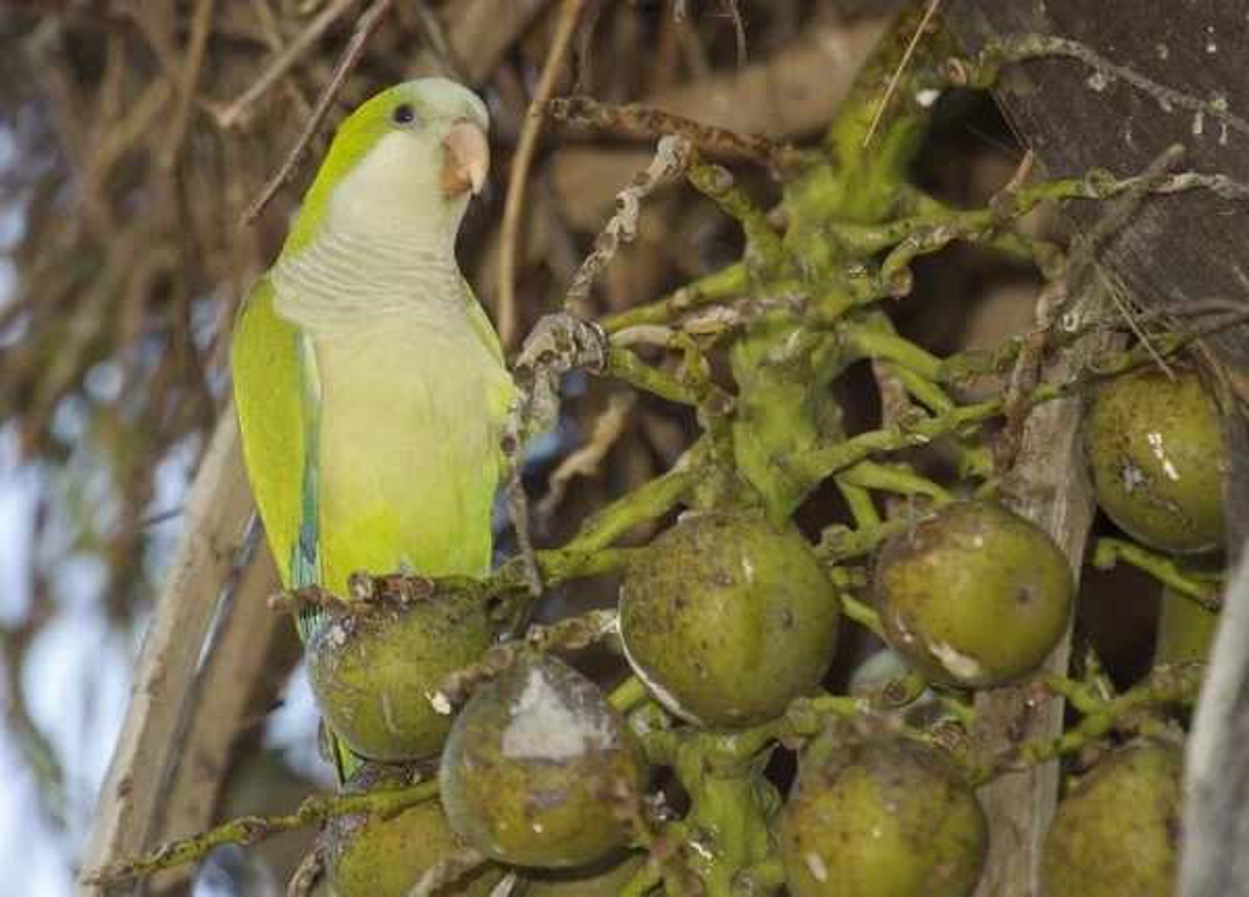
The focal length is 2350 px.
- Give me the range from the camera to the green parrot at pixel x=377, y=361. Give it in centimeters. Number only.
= 99.7
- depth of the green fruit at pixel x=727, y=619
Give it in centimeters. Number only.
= 68.1
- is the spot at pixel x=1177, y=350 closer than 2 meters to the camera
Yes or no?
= yes
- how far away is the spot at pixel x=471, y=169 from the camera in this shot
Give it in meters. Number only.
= 1.047
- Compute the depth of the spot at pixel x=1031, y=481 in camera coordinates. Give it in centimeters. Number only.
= 71.7
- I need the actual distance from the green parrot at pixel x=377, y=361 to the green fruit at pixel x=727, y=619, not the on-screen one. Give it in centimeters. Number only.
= 35.4
